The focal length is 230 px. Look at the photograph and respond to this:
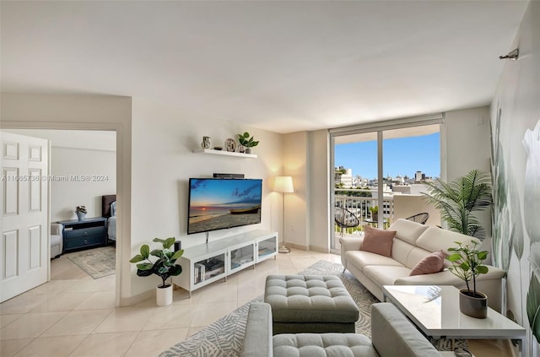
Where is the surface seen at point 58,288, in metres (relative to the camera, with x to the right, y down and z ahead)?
(-2.77, 1.44, 3.06)

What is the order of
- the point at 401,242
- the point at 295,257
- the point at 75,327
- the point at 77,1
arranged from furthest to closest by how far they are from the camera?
1. the point at 295,257
2. the point at 401,242
3. the point at 75,327
4. the point at 77,1

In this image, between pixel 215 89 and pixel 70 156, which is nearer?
pixel 215 89

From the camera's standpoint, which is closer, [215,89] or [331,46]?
[331,46]

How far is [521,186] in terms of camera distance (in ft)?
5.20

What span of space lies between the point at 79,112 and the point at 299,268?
3.59 meters

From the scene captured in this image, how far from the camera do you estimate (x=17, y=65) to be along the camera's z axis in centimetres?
193

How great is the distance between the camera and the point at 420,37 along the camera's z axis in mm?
1604

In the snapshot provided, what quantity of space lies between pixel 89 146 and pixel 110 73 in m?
4.05

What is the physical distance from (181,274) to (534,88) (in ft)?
11.4

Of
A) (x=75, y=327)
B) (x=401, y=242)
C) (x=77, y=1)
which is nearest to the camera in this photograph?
(x=77, y=1)

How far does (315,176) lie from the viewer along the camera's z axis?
4734mm

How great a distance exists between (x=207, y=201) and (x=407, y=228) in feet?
9.12

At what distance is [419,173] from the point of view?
12.4ft

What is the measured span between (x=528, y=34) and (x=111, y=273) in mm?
5101

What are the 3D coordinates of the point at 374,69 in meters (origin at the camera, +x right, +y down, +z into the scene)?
(0.92, -0.96, 2.06)

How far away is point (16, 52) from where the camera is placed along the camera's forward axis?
68.9 inches

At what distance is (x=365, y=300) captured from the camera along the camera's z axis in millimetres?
2768

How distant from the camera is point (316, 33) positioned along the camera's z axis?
1559 millimetres

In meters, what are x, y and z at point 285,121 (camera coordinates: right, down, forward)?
(0.26, -0.96, 3.91)

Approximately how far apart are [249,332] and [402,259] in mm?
2448

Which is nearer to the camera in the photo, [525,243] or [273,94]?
[525,243]

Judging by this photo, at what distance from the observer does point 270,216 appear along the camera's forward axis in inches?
186
